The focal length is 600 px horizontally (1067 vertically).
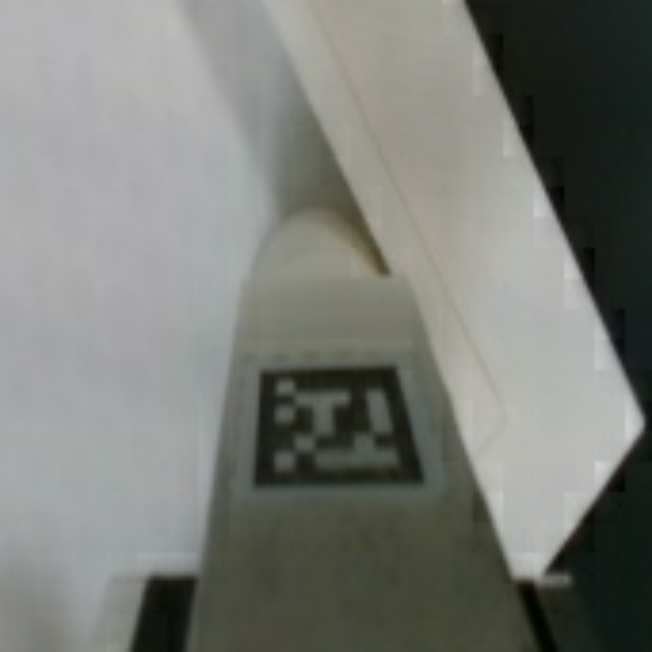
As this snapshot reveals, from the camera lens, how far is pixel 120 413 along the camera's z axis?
14.4cm

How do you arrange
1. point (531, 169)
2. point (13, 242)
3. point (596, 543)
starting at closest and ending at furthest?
point (531, 169), point (13, 242), point (596, 543)

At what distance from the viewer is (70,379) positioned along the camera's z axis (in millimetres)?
142

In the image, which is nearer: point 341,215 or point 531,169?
point 531,169

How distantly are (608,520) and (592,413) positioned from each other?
0.042 metres

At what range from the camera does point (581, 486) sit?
0.413 feet

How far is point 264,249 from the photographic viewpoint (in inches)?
5.38

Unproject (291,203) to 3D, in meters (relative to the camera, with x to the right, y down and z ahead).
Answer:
(-0.008, -0.016, 0.138)

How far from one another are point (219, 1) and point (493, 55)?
0.203 feet

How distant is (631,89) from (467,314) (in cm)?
5.6

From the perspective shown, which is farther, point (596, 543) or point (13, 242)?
point (596, 543)

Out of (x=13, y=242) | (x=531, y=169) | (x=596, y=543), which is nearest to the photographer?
(x=531, y=169)

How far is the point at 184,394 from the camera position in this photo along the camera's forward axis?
0.144 meters

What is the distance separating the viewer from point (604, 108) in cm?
14.1

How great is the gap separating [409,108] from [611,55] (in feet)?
0.191

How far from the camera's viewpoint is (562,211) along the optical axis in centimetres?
14.4

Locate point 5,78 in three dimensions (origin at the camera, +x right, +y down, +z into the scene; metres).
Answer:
(-0.071, -0.031, 0.130)

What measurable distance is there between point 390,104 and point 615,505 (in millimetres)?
90

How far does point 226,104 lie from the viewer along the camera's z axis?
0.134 m

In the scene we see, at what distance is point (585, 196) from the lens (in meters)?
0.144

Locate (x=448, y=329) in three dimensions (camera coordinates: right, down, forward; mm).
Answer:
(24, 0, 118)

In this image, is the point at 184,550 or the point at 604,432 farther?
the point at 184,550
